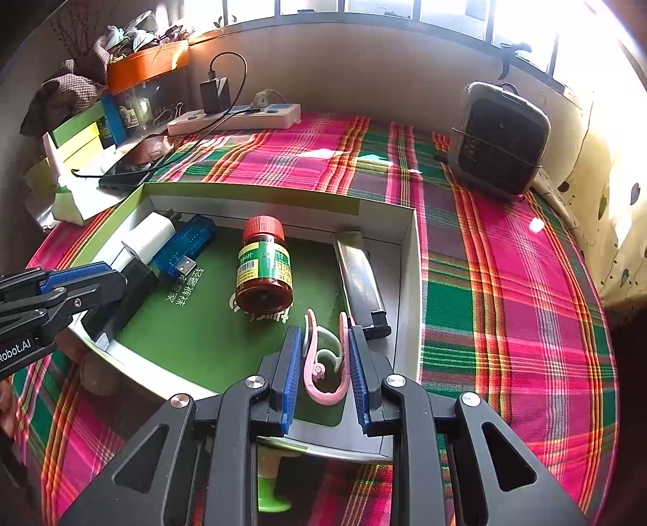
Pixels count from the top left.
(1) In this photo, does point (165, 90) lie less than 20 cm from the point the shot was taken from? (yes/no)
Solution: No.
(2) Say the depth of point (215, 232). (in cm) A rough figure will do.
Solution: 18 cm.
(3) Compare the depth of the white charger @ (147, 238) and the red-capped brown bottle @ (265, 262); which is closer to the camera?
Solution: The red-capped brown bottle.
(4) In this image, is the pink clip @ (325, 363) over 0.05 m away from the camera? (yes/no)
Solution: Yes.
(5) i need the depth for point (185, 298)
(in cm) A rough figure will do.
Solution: 15 cm.
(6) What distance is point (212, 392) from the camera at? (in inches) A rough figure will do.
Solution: 4 in.
